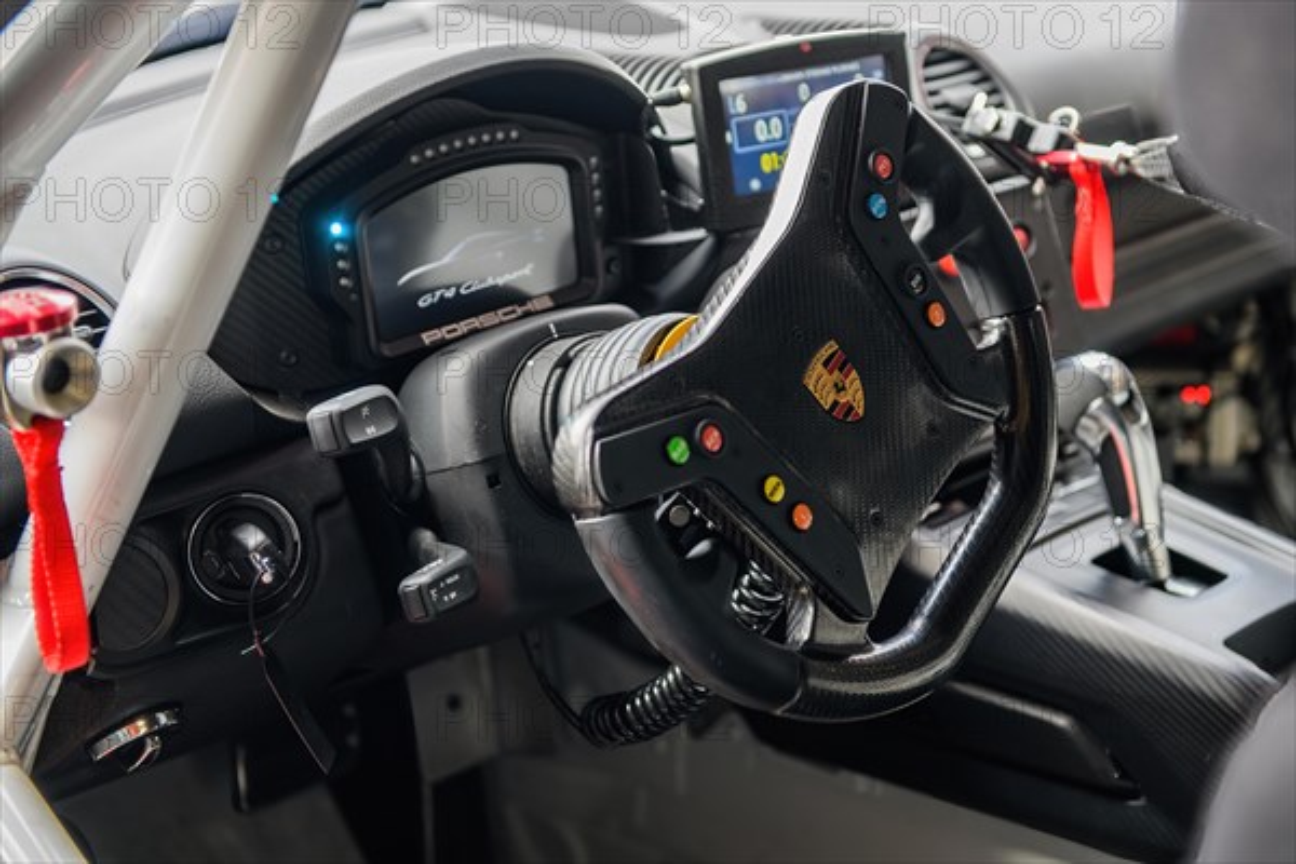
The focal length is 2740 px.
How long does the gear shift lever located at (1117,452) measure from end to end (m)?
~0.16 meters.
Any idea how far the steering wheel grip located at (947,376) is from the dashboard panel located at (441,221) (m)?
~0.34 meters.
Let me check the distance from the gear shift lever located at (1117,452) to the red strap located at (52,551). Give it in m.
~0.77 meters.
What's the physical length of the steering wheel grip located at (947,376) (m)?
~0.30 meters.
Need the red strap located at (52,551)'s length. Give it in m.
~0.12 meters.
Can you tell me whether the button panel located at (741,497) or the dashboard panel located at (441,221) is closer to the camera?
The button panel.
